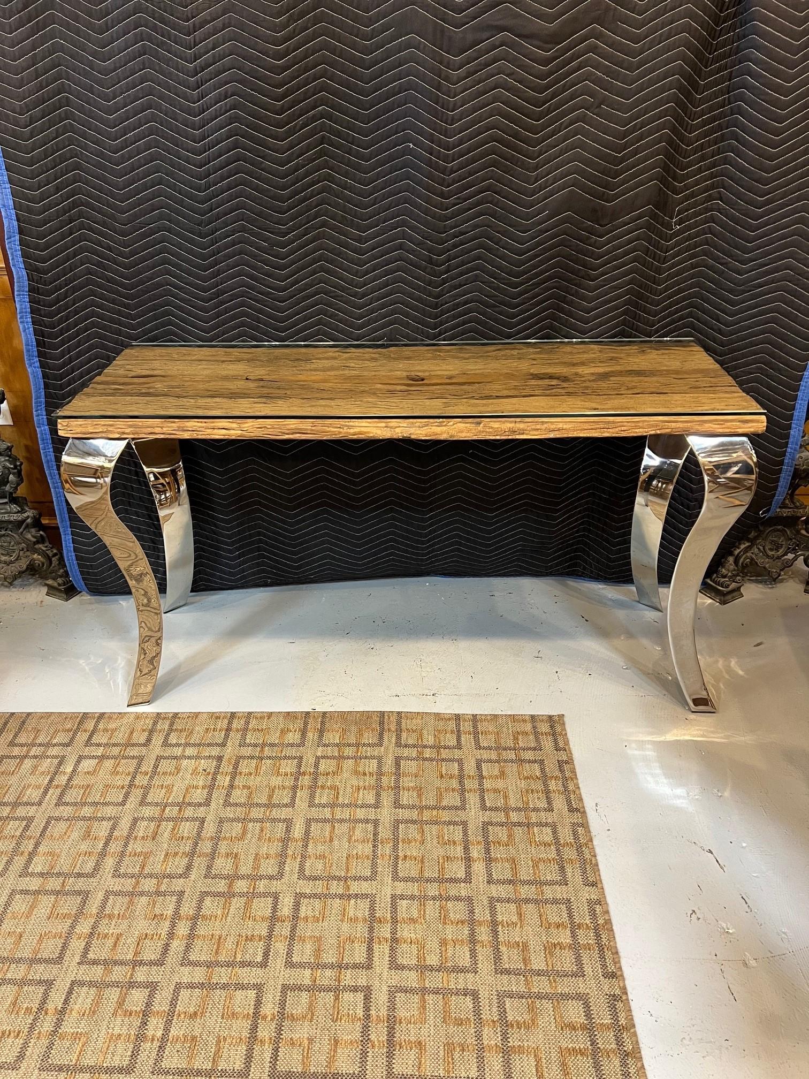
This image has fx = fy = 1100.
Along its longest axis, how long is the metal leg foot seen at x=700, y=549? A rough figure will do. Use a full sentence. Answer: The estimate for the length of the metal leg foot seen at x=700, y=549 is 0.6 m.
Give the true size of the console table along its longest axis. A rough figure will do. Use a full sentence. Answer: The longest visible dimension of the console table is 1.6 m.
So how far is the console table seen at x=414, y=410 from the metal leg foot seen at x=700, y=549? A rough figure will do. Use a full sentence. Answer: Measured point to point, the console table seen at x=414, y=410 and the metal leg foot seen at x=700, y=549 are 0.8 m apart.
